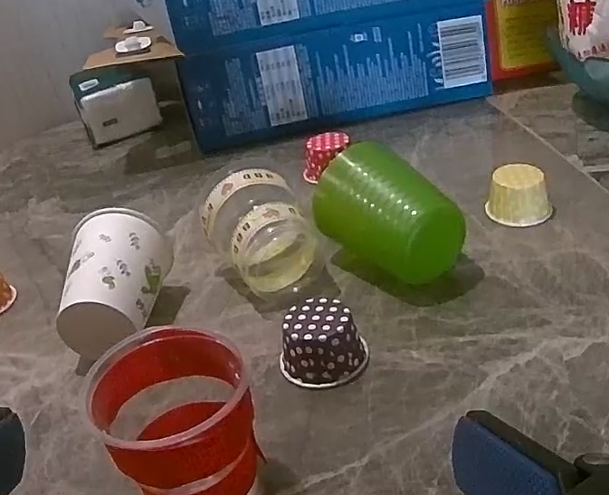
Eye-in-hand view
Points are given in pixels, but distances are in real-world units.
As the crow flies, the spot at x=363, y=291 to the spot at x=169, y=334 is 16 centimetres.
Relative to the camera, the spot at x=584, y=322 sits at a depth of 36 centimetres.
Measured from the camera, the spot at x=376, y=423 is 33 centimetres away.
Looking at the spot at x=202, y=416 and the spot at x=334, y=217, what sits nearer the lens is the spot at x=202, y=416.
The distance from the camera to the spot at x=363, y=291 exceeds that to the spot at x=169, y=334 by 12 centimetres.
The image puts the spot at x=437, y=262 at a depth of 41 centimetres.
